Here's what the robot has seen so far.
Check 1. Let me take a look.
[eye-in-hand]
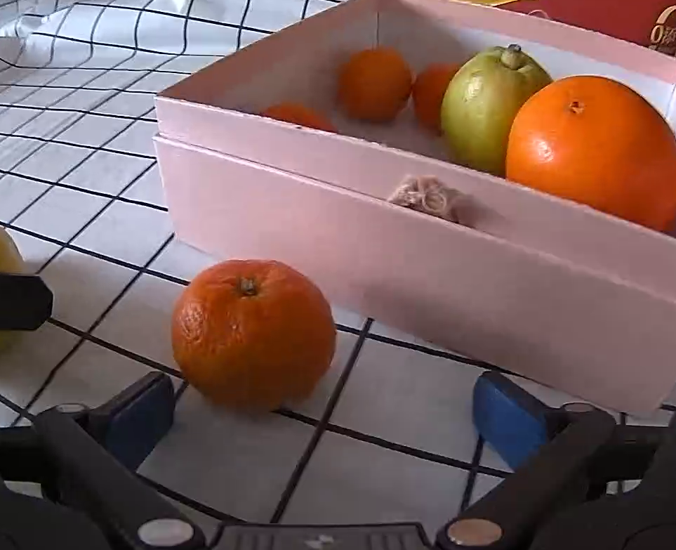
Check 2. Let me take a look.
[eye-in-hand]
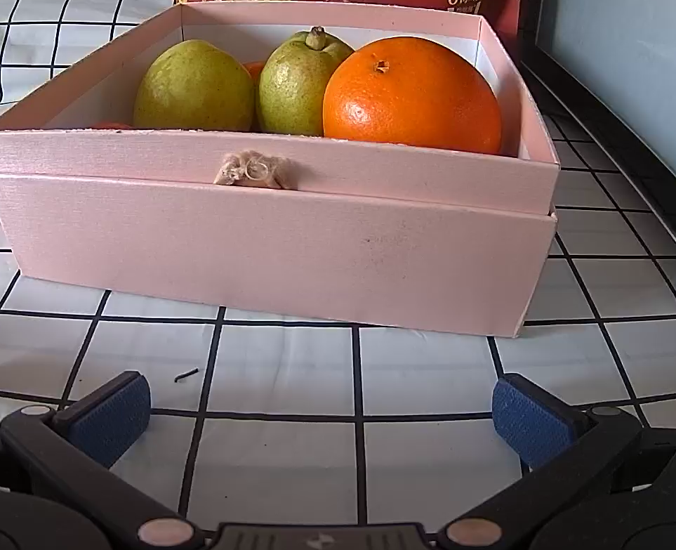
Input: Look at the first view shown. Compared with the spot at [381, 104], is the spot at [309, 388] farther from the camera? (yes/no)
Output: No.
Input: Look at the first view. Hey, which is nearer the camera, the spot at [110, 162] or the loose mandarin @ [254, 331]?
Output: The loose mandarin @ [254, 331].
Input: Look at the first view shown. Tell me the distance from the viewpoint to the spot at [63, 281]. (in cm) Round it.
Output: 20 centimetres.
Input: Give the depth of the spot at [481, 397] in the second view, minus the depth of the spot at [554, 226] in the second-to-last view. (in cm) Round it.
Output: 3 centimetres.
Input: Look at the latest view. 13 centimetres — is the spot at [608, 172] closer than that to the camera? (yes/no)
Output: No.
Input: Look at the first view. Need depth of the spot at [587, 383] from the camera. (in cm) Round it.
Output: 15 centimetres.
